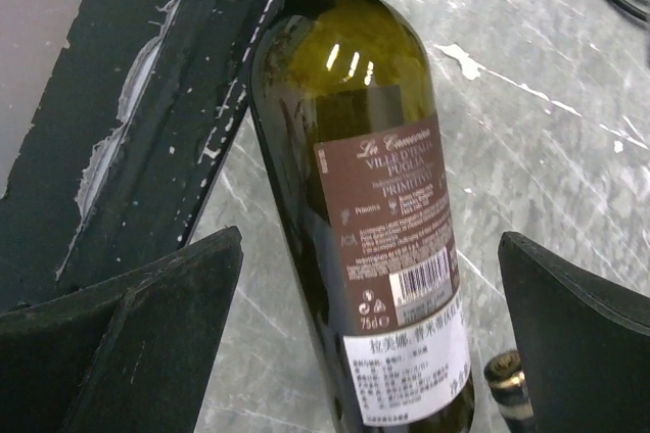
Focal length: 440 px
Q1. Give the straight-line distance between the wine bottle at pixel 344,108 and the tool tip. I need it in inches.
A1. 1.8

